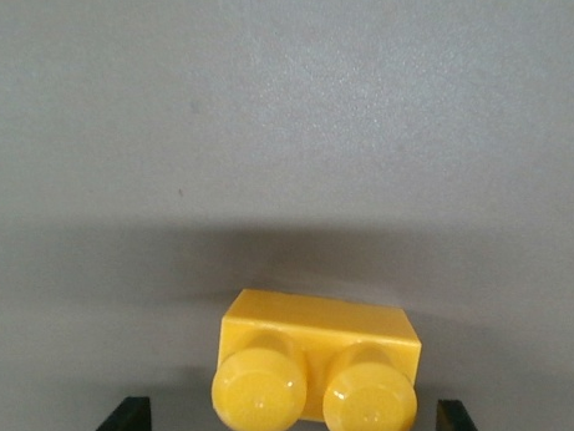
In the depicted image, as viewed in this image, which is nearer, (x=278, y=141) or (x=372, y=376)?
(x=372, y=376)

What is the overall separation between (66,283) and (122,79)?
0.079 m

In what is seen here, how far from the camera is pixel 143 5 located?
0.176 m

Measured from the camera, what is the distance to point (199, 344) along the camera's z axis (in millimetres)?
186

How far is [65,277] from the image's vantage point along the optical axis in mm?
188

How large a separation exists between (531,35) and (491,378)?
0.424 feet

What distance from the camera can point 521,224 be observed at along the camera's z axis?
17.4cm

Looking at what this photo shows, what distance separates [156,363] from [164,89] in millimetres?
103

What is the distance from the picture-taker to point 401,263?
17.9 cm

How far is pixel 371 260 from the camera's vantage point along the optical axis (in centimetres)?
17.9

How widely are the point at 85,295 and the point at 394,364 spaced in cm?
11.8

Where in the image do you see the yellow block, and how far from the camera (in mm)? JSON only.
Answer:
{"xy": [316, 371], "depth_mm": 147}

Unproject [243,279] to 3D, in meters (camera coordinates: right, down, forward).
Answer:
(-0.016, 0.024, 0.183)

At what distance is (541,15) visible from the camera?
0.167 meters

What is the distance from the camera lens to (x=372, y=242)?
17.9cm

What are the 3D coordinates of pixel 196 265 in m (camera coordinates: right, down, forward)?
(-0.034, 0.019, 0.184)

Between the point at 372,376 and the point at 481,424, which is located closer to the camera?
the point at 372,376
